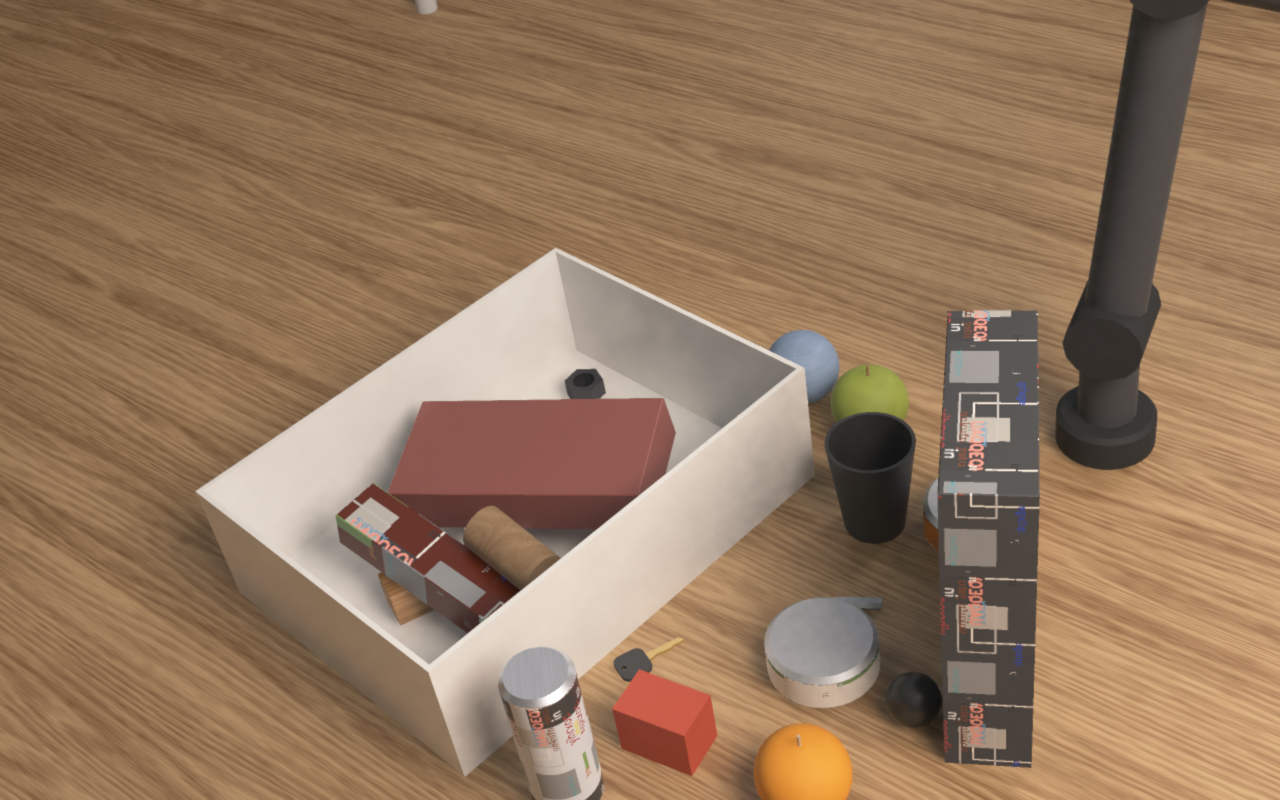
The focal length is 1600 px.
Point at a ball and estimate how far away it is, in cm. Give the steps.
Position in the image: (913, 699)
Opposite edges: (886, 700), (941, 700)
Span in pixels = 941 - 886 = 55 px
Physical span ~ 3.9 cm
Depth = focal length * physical span / span in pixels = 1600 * 3.9 / 55 = 113.5 cm
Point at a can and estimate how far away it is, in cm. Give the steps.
Position in the image: (822, 652)
Opposite edges: (766, 658), (879, 647)
Span in pixels = sqrt((879 - 766)**2 + (658 - 647)**2) = 114 px
Physical span ~ 8.3 cm
Depth = focal length * physical span / span in pixels = 1600 * 8.3 / 114 = 116.5 cm
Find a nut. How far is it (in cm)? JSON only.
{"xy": [585, 384], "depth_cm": 149.7}
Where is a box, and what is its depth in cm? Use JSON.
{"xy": [533, 459], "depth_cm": 130.4}
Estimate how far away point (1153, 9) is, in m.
1.054
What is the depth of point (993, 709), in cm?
108.1
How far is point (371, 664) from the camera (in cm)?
119.2
